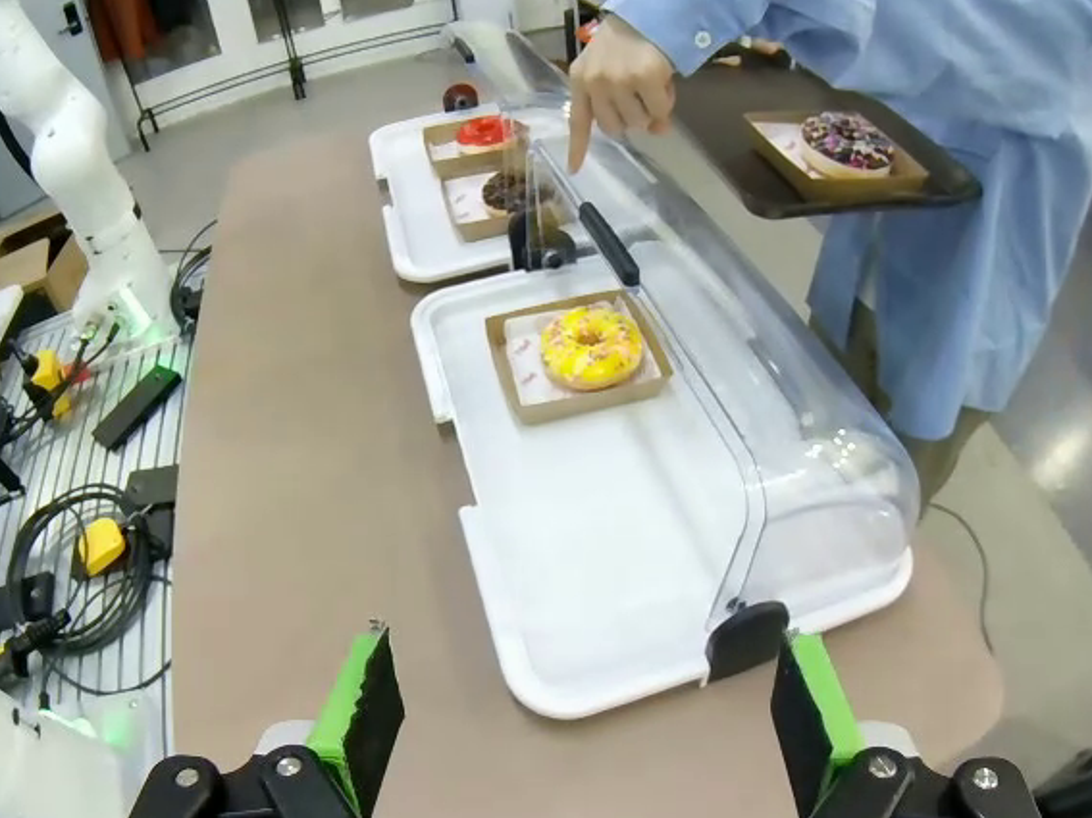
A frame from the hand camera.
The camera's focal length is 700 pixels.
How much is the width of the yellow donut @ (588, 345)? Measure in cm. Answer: Around 9.2 cm.
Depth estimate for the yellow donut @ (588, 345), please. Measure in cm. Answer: Around 62.9 cm.
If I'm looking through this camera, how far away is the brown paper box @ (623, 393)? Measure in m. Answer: Around 0.606 m.
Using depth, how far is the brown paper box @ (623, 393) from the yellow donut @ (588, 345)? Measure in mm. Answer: Around 59 mm.
